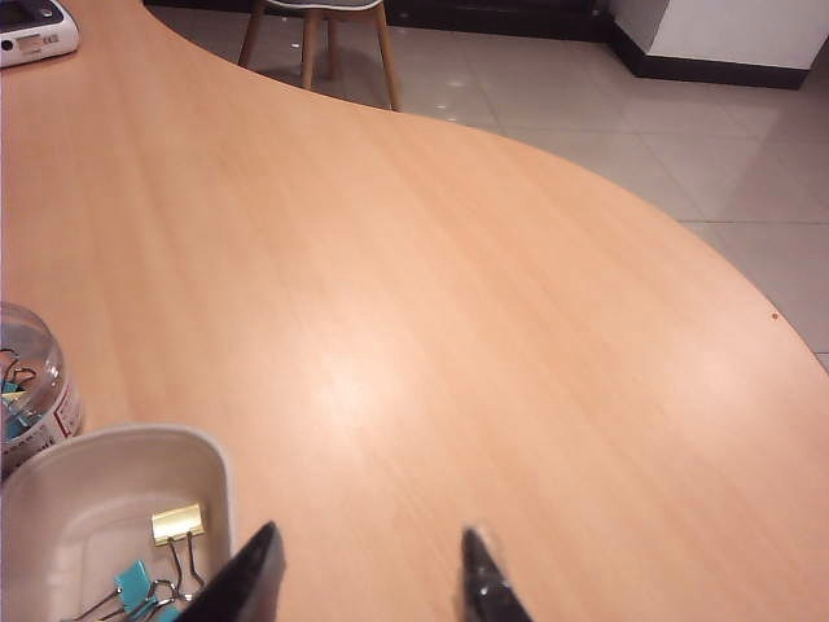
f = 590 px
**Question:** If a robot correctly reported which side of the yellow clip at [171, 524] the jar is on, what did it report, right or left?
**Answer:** left

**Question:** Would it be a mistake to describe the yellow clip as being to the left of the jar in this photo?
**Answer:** yes

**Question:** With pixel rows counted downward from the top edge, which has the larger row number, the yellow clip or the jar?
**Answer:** the yellow clip

